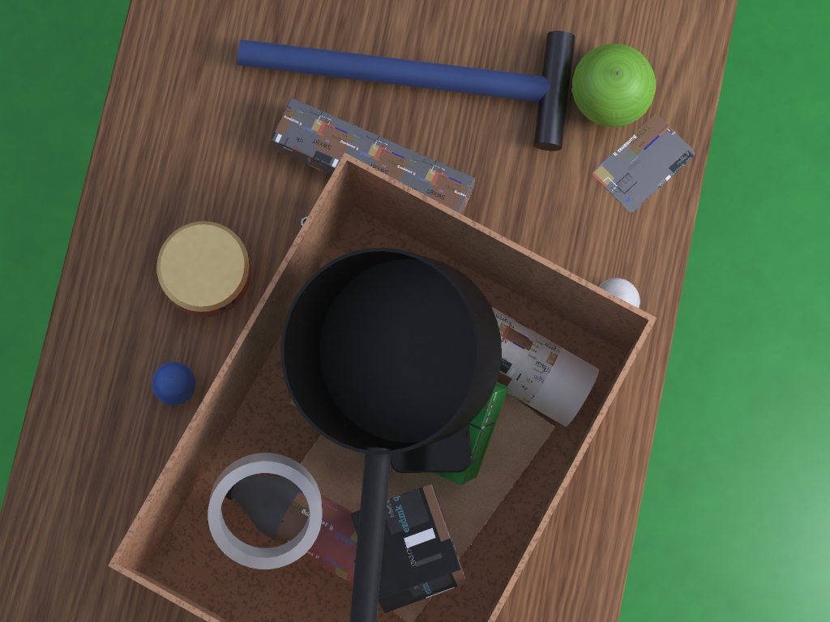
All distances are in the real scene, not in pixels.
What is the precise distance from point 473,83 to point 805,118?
41.15 inches

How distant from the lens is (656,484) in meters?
2.647

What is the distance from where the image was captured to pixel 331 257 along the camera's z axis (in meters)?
1.815

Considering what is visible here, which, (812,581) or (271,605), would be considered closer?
(271,605)

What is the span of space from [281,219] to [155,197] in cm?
12.1

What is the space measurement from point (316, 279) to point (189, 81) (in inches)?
13.11

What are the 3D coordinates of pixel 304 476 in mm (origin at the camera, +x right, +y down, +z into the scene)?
(-93, 140, 1641)

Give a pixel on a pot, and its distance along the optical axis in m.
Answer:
(387, 372), 1.684 m

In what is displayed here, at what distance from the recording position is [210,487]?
5.824 feet

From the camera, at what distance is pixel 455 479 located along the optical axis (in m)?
1.699

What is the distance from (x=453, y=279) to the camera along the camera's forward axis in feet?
5.201

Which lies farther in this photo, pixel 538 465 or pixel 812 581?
pixel 812 581

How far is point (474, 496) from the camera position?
1.742 meters

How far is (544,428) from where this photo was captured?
1753mm

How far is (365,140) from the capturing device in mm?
1800

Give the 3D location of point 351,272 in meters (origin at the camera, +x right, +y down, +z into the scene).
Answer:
(-0.055, -0.033, 1.667)

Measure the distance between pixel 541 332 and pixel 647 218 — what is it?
149 mm

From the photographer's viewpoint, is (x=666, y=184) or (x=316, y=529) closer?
(x=316, y=529)
